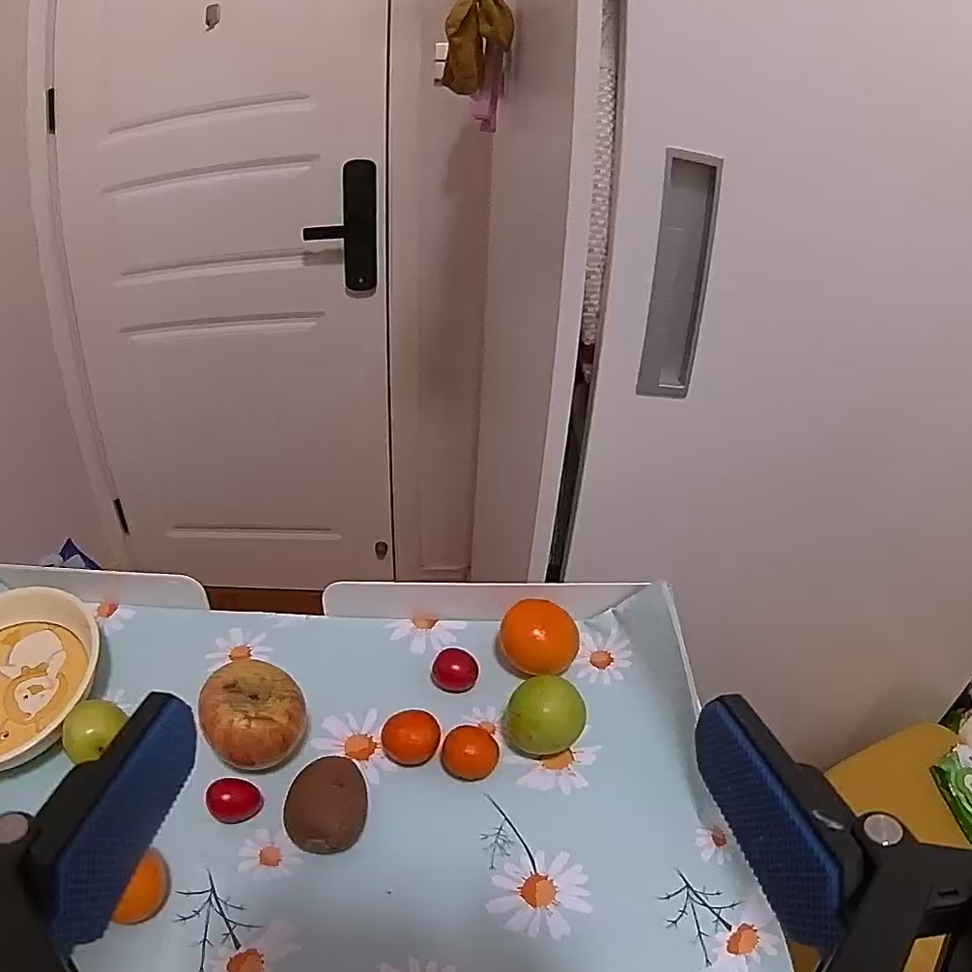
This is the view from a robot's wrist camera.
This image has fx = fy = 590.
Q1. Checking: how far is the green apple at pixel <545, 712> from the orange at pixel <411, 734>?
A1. 8.6 cm

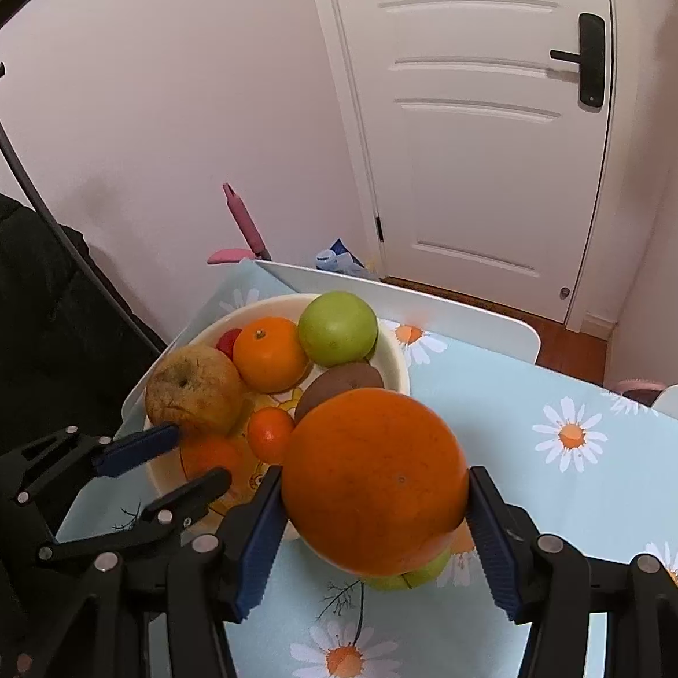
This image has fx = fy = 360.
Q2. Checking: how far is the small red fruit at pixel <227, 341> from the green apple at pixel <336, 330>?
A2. 10.6 cm

